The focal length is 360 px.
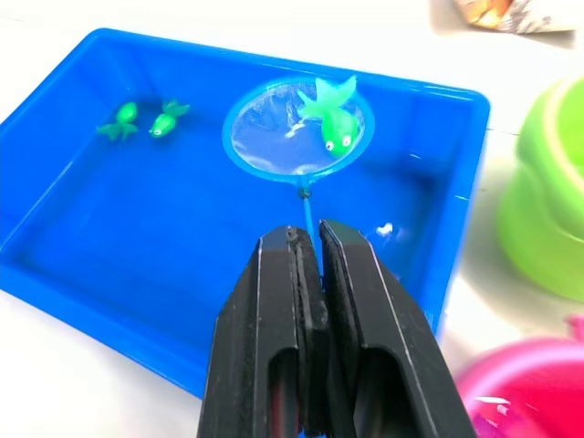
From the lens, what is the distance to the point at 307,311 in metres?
0.06

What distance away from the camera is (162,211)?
26.1cm

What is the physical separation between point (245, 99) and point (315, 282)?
5.74 inches

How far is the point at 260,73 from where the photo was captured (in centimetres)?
24.0

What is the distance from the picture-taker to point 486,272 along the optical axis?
0.718ft

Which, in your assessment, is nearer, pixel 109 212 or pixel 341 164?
pixel 341 164

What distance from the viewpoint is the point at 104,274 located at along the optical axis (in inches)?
9.46

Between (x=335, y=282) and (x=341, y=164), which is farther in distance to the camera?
(x=341, y=164)

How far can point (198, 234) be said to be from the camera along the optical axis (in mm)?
245

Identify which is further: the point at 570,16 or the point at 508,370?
the point at 570,16

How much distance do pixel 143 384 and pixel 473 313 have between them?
20.0 centimetres

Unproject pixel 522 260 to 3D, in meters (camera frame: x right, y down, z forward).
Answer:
(0.135, 0.026, 0.207)

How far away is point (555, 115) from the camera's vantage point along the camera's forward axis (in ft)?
0.55

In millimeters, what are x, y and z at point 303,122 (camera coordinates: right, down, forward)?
(6, -50, 190)

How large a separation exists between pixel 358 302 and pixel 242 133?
14.3 centimetres

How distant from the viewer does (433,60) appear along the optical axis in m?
0.33

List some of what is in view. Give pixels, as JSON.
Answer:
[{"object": "net", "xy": [297, 129]}]

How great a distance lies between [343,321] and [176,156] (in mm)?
253
